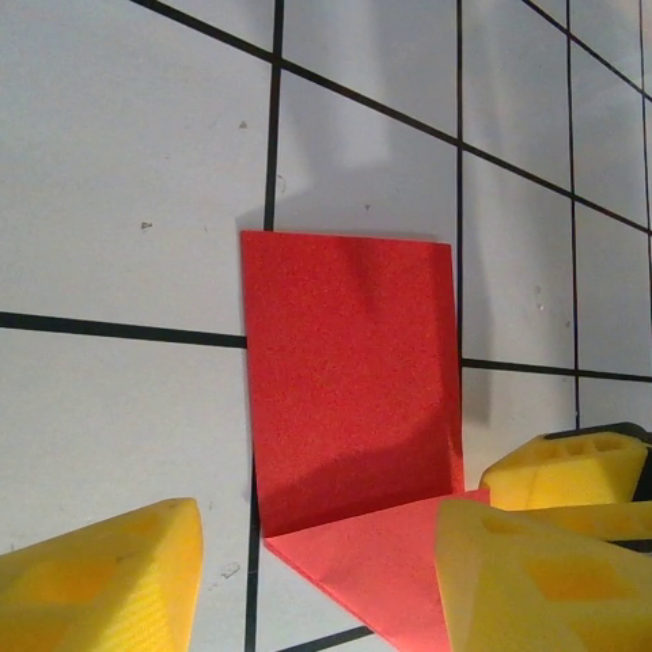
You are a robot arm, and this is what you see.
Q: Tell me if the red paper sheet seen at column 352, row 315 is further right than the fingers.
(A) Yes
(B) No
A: A
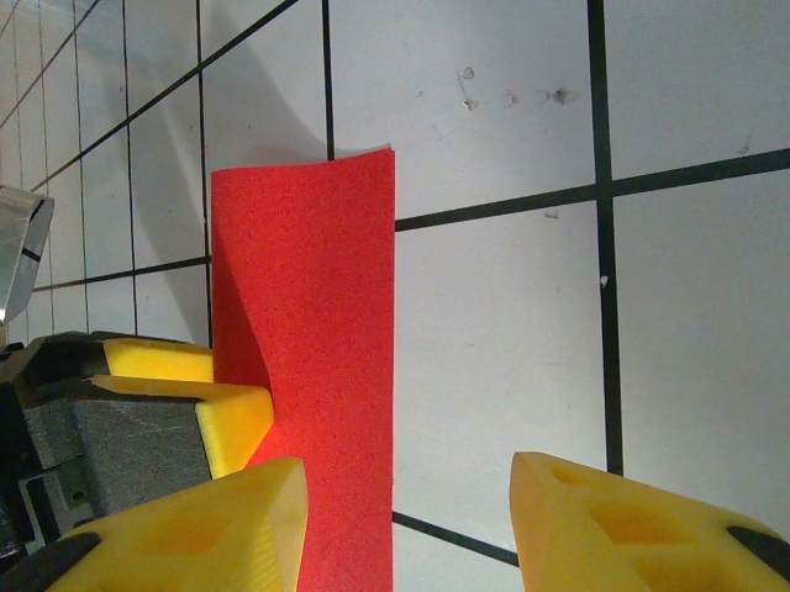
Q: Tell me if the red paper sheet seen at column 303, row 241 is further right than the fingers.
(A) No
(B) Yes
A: A
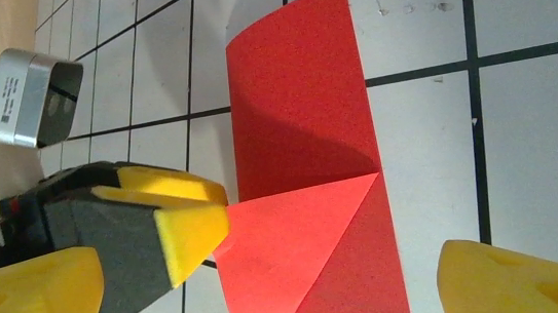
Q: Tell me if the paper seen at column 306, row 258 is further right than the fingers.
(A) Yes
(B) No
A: A
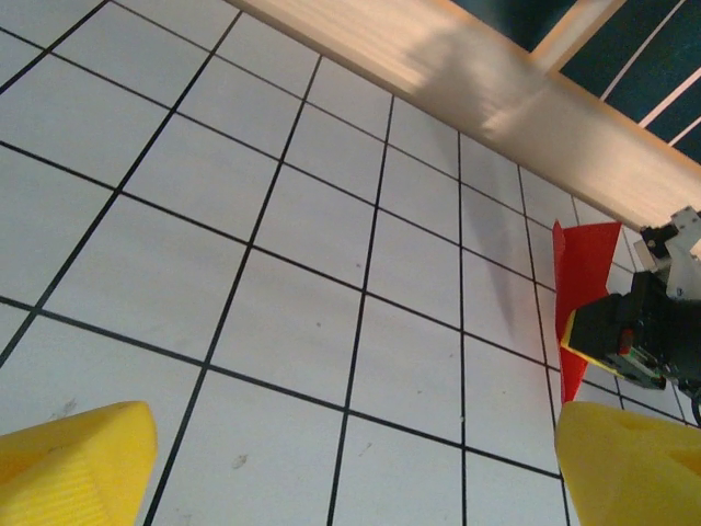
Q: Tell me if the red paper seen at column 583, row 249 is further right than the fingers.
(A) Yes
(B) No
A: A
